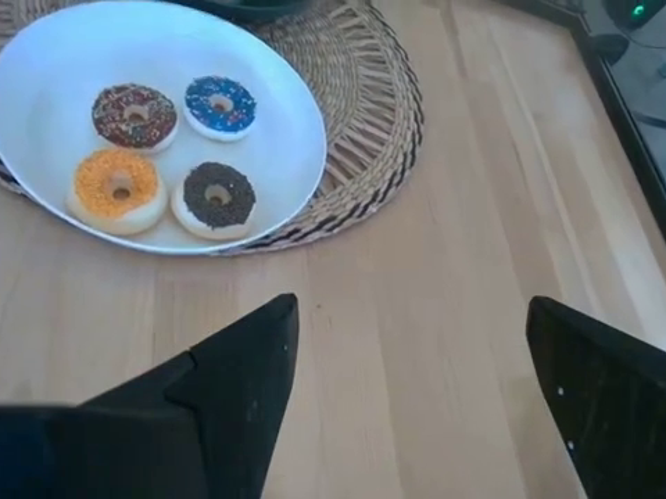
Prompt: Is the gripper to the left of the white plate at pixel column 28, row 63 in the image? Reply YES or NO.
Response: NO

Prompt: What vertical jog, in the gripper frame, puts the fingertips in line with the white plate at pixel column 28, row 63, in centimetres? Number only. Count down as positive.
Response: -6.6

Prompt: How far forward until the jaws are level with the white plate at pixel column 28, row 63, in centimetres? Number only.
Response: 19.4

